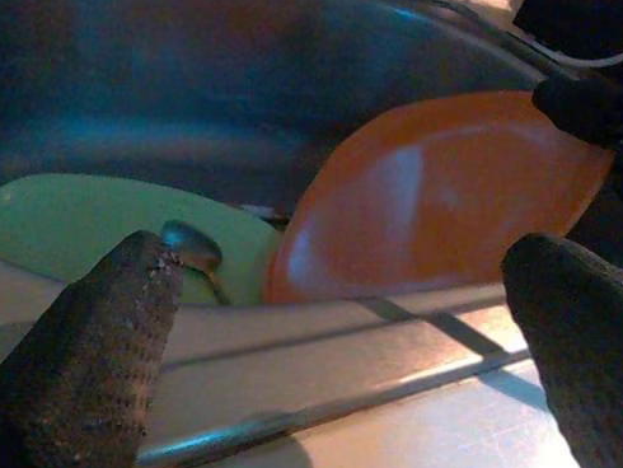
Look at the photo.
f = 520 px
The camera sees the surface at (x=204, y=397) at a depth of 12 centimetres.
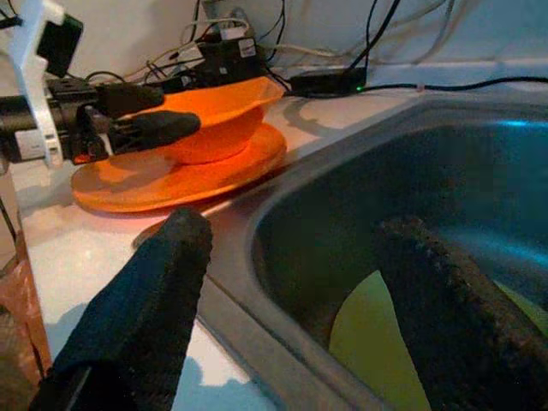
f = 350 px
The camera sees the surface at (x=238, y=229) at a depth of 27 centimetres.
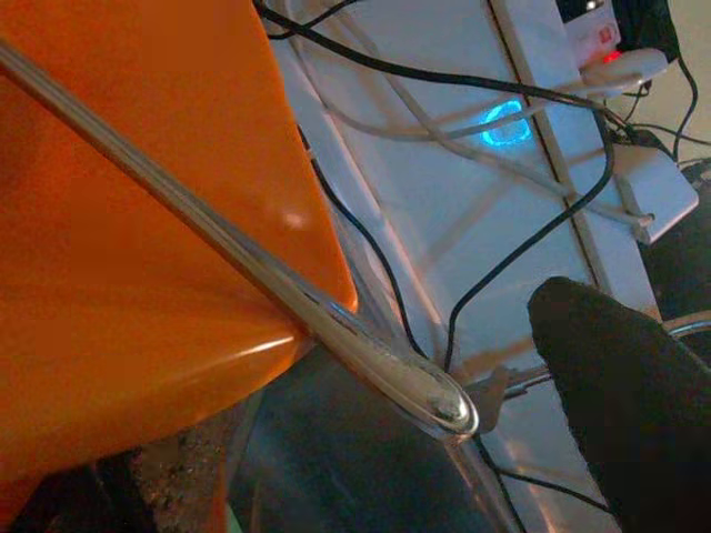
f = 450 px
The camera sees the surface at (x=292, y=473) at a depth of 44 centimetres.
